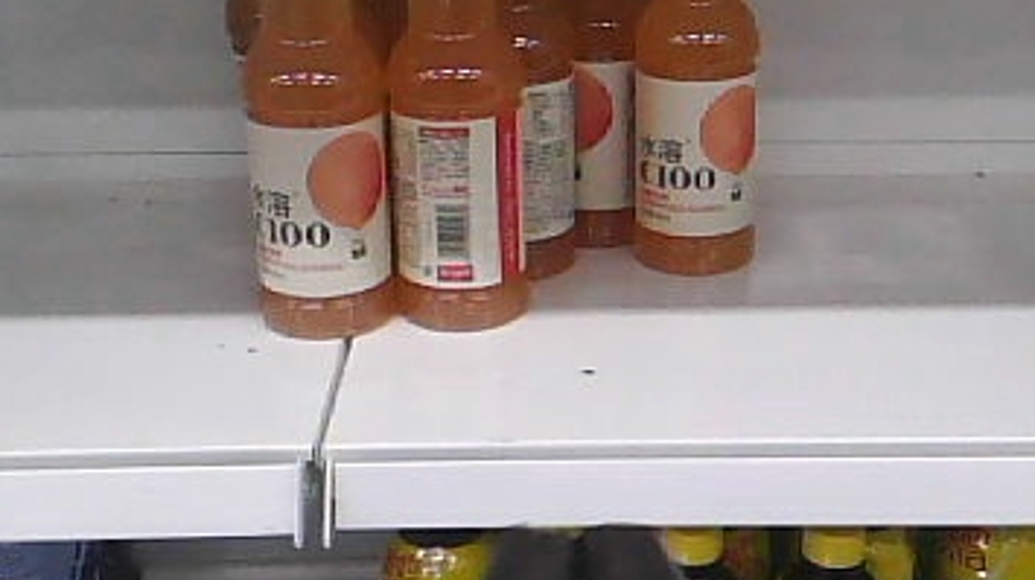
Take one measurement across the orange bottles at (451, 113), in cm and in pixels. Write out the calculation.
True size ~ 5.6 cm
Opposite edges: (392, 115), (518, 111)
Size in pixels = sqrt((518 - 392)**2 + (115 - 111)**2) = 126 px
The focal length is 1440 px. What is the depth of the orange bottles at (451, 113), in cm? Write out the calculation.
Distance = focal length * true size / size in pixels = 1440 * 5.6 / 126 = 64.0 cm
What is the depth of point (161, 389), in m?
0.631
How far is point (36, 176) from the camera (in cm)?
88.0
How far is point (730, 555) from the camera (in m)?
0.715
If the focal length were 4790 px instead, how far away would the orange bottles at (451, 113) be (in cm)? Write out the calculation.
Distance = focal length * true size / size in pixels = 4790 * 5.6 / 126 = 212.9 cm
